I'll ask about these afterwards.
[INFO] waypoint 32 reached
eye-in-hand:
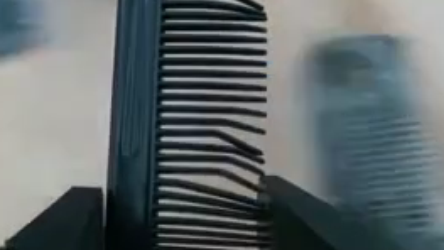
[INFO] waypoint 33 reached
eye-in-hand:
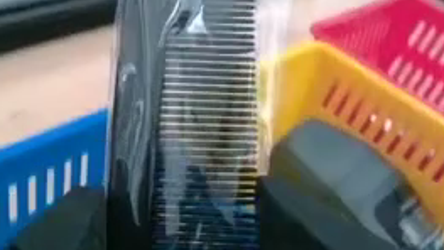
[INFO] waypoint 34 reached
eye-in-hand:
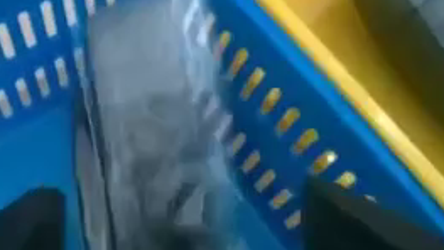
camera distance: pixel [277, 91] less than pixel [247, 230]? Yep.
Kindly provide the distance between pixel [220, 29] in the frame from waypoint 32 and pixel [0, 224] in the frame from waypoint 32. 4 in.
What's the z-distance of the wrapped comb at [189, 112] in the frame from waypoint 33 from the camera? 4 in.
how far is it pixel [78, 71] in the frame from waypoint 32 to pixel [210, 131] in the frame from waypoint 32 4 in.
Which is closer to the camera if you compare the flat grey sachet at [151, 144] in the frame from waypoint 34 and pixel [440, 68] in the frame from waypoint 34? The flat grey sachet at [151, 144] in the frame from waypoint 34.
